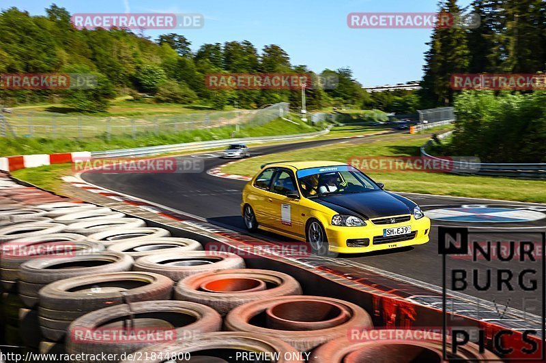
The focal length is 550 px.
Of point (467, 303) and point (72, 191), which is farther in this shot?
point (72, 191)

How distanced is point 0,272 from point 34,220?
256 cm

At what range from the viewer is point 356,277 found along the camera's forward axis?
19.3 feet

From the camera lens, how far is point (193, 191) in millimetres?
19500

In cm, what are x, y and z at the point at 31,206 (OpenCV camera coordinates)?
(-472, 49, 1073)

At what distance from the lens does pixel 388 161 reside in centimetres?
3562

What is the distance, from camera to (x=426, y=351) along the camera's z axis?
3.53 meters

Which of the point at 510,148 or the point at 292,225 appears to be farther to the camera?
the point at 510,148

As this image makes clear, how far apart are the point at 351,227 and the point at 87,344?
522 cm

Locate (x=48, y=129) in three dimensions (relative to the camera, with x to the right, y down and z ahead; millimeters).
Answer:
(-15905, -3728, 39031)

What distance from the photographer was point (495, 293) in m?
6.27

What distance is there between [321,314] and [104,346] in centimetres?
180

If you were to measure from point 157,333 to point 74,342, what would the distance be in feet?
2.11

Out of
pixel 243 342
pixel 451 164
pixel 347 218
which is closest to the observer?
pixel 243 342

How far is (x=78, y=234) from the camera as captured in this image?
7746 millimetres

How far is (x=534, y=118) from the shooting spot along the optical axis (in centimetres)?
2711

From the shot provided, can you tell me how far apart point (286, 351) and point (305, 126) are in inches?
2887

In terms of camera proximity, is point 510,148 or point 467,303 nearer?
point 467,303

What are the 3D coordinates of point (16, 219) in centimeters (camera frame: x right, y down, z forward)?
(-408, 61, 873)

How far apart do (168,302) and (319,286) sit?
142 cm

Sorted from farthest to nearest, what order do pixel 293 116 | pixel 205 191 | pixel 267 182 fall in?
pixel 293 116
pixel 205 191
pixel 267 182

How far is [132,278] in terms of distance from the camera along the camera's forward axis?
558 centimetres

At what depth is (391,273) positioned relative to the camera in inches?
295
